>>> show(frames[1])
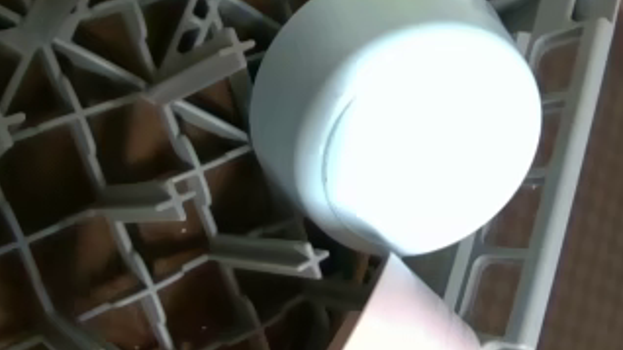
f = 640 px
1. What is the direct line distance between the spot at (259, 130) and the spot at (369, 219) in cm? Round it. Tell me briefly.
6 centimeters or so.
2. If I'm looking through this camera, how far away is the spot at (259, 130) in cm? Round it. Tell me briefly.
Approximately 26 centimeters.
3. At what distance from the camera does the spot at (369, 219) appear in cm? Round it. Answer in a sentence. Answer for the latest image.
The camera is 24 centimeters from the spot at (369, 219).
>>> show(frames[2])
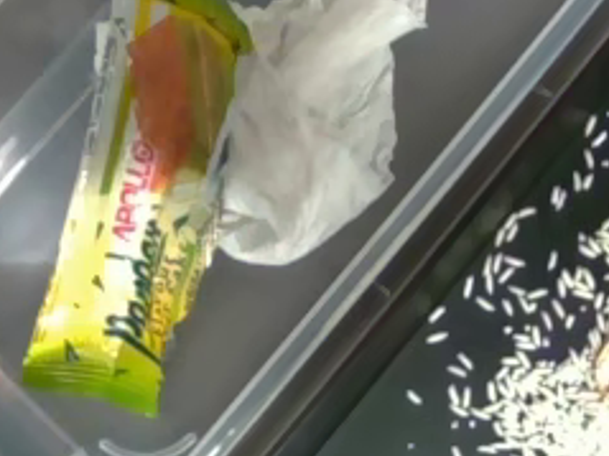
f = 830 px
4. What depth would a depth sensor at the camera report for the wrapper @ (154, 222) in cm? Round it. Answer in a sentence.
Its depth is about 24 centimeters.
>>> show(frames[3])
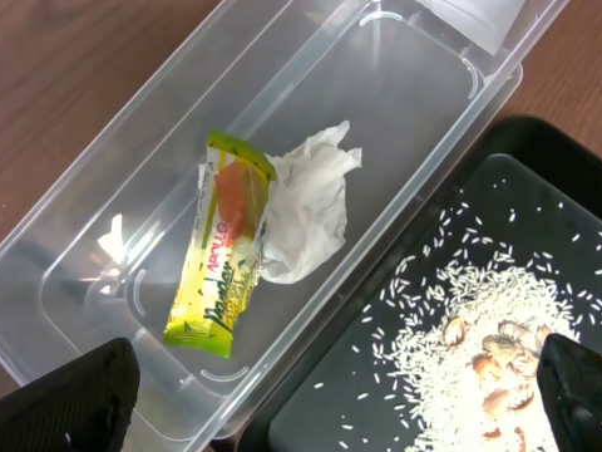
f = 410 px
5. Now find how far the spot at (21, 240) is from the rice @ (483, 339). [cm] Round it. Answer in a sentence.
The distance is about 26 centimeters.
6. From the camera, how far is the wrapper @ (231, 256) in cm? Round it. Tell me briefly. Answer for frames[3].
24 centimeters, roughly.
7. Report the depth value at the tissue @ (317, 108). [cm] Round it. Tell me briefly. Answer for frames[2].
Around 25 centimeters.
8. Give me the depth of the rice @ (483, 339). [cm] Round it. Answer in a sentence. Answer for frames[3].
The depth is 25 centimeters.
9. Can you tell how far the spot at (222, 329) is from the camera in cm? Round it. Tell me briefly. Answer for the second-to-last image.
Somewhere near 28 centimeters.
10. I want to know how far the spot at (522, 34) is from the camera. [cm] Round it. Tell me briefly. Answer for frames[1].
About 34 centimeters from the camera.
